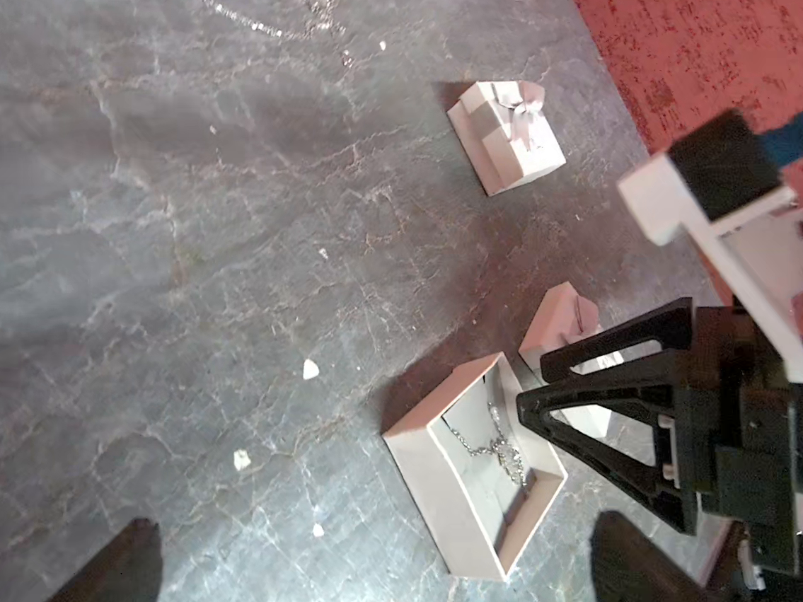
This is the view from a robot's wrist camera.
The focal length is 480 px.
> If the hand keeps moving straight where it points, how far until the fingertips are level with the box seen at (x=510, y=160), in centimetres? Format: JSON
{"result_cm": 28.1}
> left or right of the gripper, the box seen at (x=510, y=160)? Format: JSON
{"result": "right"}
